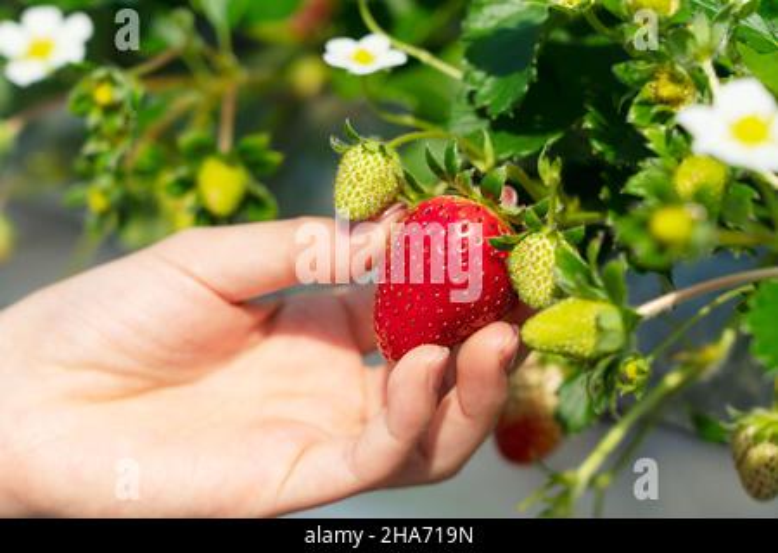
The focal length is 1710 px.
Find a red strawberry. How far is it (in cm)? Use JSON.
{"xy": [441, 277], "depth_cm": 46.9}
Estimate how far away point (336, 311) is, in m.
0.604
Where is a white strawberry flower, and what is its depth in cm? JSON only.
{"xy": [362, 54], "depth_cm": 52.6}
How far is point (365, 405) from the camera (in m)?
0.574
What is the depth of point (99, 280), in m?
0.564
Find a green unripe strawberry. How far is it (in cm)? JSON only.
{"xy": [576, 329], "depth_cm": 42.7}
